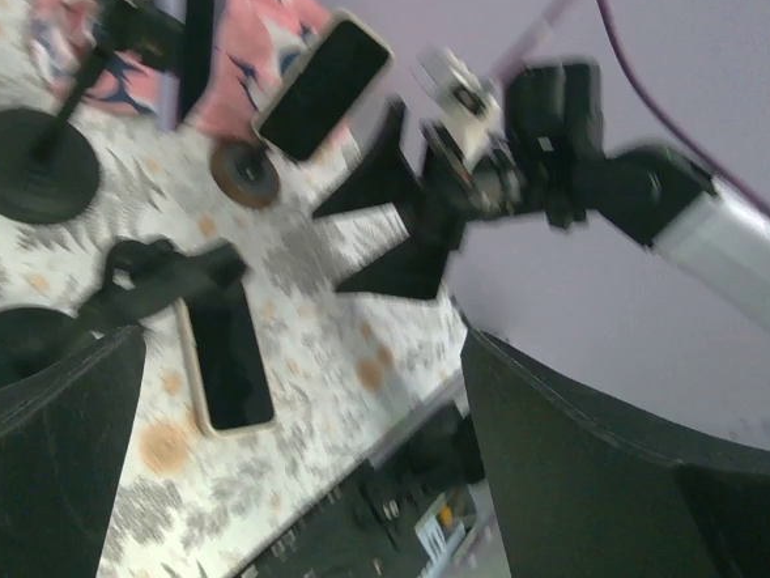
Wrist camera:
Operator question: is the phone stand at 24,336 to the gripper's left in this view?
Yes.
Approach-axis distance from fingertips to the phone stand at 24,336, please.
Approx. 13.4 centimeters.
